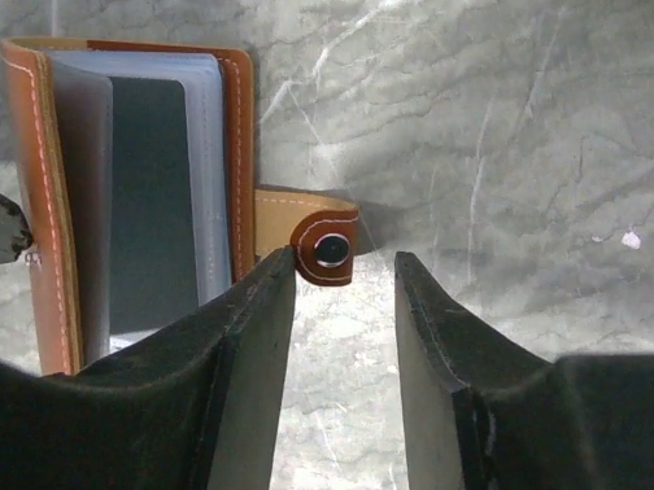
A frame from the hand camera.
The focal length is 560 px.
From the fingertips, the distance to the dark grey card at 148,209 comes to 0.06 m.
Centering the tool tip on the card holder at 39,182 calls for a sideways translation of 0.07 m left.
